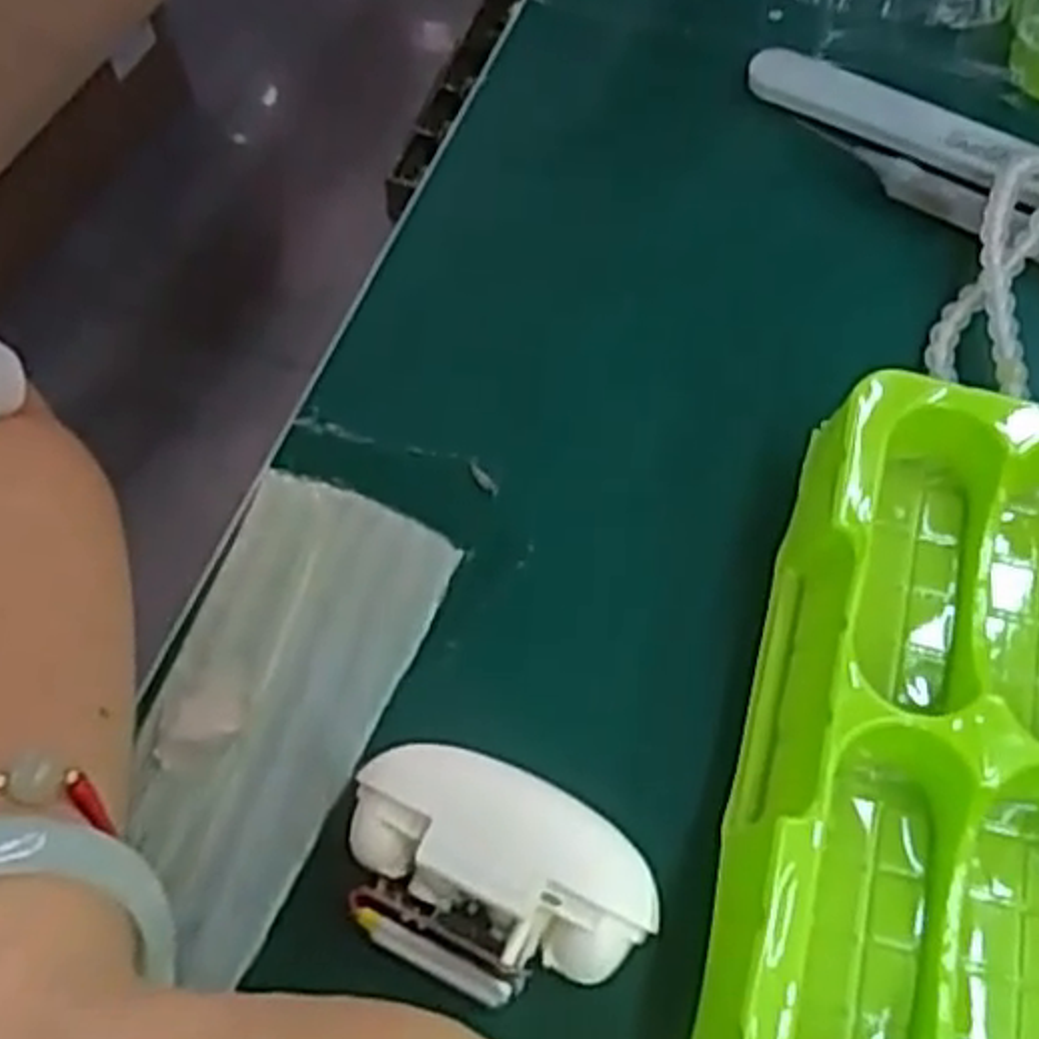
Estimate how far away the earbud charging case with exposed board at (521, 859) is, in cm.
24.0
